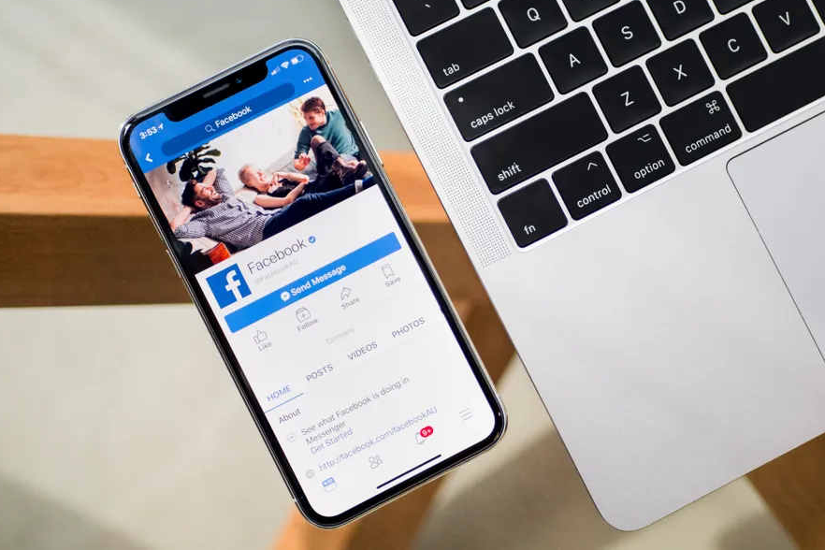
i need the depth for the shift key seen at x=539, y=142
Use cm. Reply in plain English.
Relative to the camera, the shift key seen at x=539, y=142 sits at a depth of 24.7 cm.
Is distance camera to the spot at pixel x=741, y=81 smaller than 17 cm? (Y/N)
N.
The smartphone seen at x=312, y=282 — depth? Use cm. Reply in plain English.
Along the camera's viewing axis, the smartphone seen at x=312, y=282 is 27.2 cm out.
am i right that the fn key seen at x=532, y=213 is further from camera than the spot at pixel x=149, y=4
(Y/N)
N.
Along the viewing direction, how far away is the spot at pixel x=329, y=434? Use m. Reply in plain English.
In camera coordinates, the spot at pixel x=329, y=434 has a depth of 0.276 m.
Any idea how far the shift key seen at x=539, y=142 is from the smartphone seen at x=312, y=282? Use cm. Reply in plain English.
The estimated distance from the smartphone seen at x=312, y=282 to the shift key seen at x=539, y=142 is 9.0 cm.
